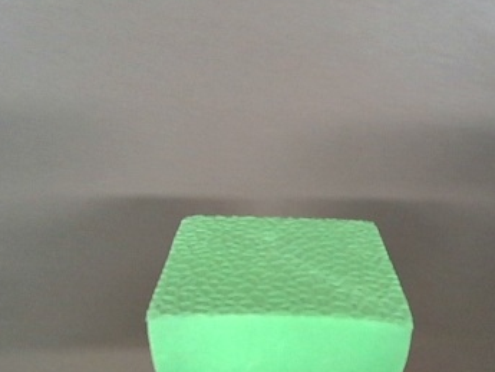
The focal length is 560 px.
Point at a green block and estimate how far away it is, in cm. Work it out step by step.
Position in the image: (280, 326)
Edge pixels: (155, 367), (402, 367)
Apparent span = 402 − 155 = 247 px
True span ≈ 5.6 cm
Distance from the camera = focal length × true span ÷ apparent span = 560 × 5.6 ÷ 247 = 12.7 cm
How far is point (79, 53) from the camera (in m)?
0.241
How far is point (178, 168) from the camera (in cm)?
25.8
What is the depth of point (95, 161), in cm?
25.3
